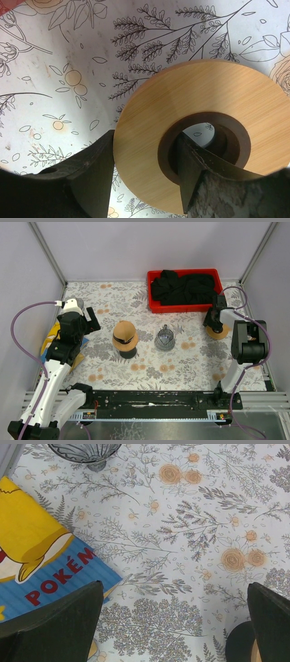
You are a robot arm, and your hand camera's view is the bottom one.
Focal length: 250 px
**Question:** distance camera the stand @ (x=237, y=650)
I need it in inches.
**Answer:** 13.5

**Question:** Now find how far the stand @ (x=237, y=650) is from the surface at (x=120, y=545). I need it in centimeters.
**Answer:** 23.3

